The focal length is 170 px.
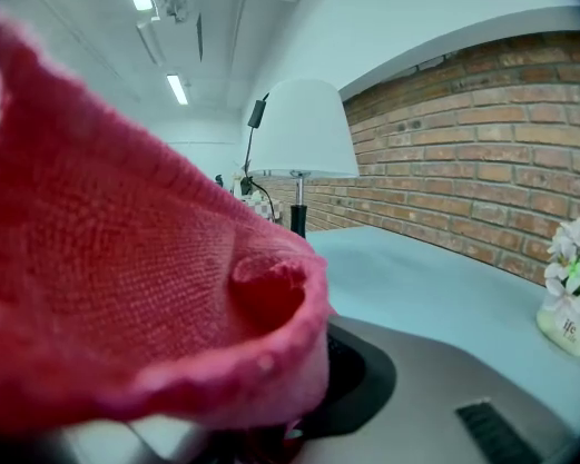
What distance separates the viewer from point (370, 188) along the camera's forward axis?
75.5cm

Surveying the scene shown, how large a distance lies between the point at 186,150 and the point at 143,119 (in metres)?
1.423

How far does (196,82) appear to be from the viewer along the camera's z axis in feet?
7.455

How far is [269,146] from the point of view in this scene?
0.818 ft

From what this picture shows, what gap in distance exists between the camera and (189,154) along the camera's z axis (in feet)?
11.132

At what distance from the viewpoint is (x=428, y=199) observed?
50.3 centimetres

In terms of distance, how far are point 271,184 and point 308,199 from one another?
3.342 feet

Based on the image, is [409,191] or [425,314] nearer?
[425,314]

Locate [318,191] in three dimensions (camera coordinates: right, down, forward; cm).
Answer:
(20.4, -28.0, 114.8)

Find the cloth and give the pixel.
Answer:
(118, 263)

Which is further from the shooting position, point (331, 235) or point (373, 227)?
point (373, 227)

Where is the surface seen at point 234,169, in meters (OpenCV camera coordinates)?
(-1.366, -1.529, 3.828)

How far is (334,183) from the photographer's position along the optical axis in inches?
39.22

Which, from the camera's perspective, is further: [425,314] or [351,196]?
[351,196]

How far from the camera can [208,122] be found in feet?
11.067

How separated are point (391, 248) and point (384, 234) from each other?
166 mm

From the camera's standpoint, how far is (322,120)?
0.231 metres

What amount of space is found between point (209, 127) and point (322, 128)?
4.457 metres
